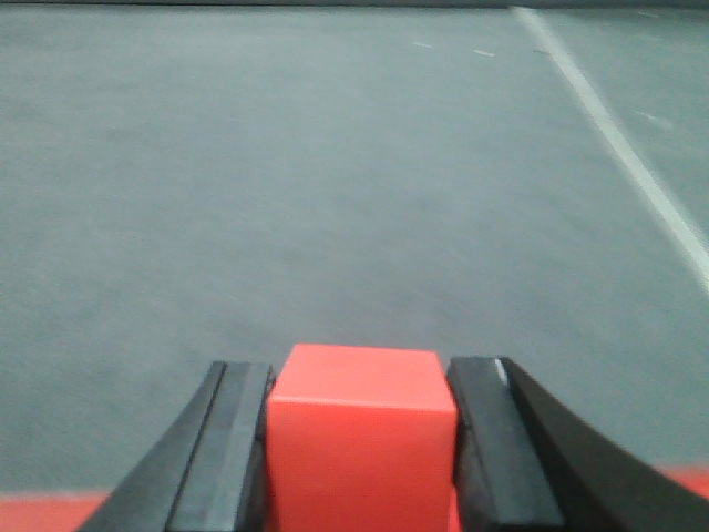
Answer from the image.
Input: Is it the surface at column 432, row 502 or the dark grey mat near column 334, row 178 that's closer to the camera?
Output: The surface at column 432, row 502, it seems.
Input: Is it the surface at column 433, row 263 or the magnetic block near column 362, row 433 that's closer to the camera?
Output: The magnetic block near column 362, row 433, it seems.
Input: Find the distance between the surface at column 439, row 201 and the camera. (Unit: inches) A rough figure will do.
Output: Somewhere near 22 in.
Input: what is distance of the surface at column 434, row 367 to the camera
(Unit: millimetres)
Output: It's roughly 110 mm from the lens.
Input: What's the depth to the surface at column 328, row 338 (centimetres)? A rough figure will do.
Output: Looks like 42 cm.
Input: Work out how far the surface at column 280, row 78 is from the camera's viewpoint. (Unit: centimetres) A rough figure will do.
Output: That's 77 cm.
